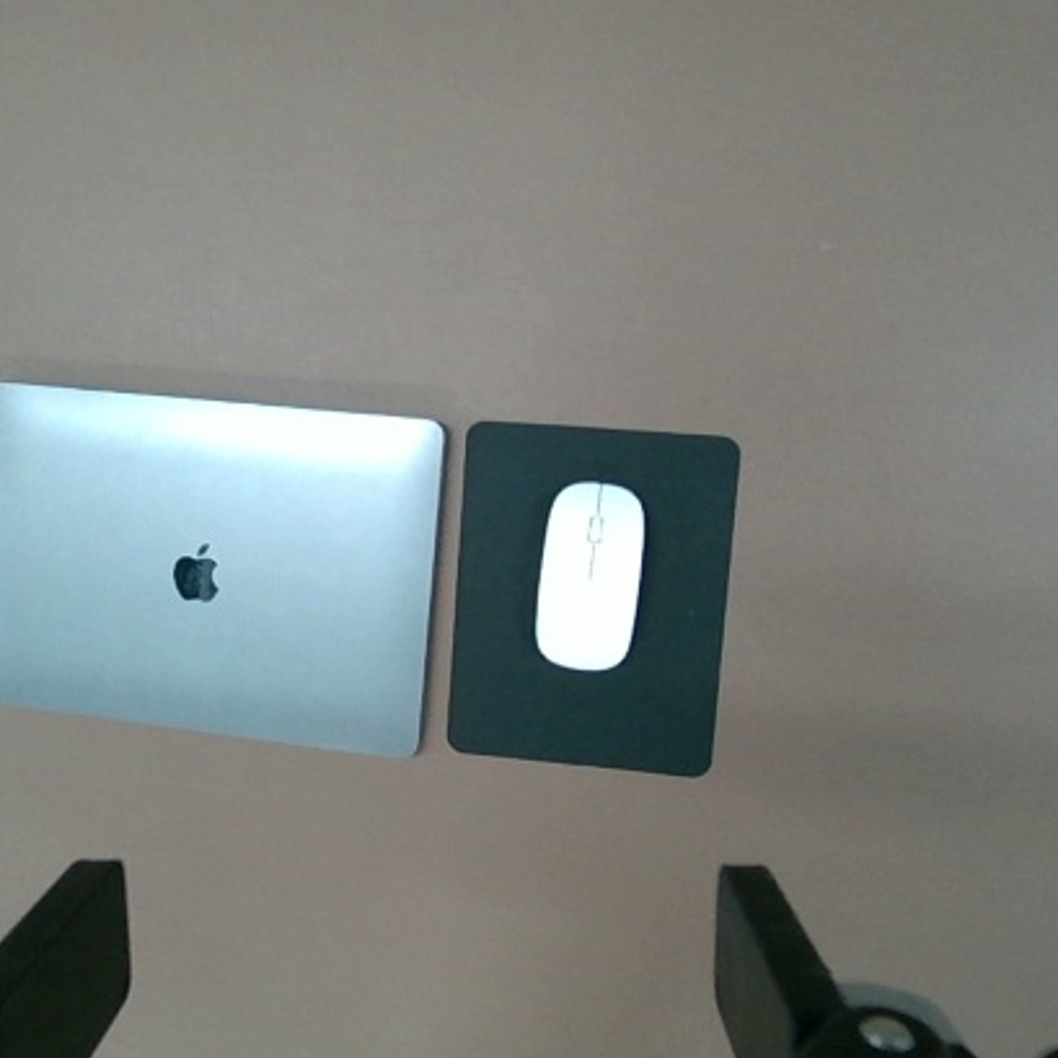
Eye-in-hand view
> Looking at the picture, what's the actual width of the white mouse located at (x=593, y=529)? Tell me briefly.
The width of the white mouse located at (x=593, y=529) is 5.9 cm.
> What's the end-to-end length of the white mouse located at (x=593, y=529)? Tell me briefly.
The estimated length of the white mouse located at (x=593, y=529) is 11.1 cm.
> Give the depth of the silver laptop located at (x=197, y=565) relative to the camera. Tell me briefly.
The silver laptop located at (x=197, y=565) lies at roughly 63.3 cm from the camera.
